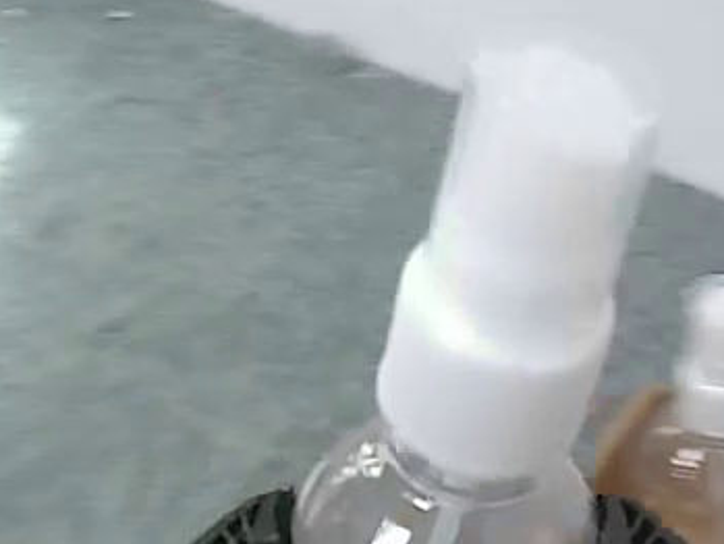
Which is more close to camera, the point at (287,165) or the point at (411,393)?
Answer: That would be the point at (411,393).
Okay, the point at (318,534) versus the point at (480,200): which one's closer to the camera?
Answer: The point at (480,200), I think.
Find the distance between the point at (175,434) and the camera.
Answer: Depth: 45.5 centimetres.
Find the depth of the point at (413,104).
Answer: I'd say 65.0 centimetres.
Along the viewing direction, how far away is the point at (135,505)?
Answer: It's roughly 42.7 centimetres from the lens.
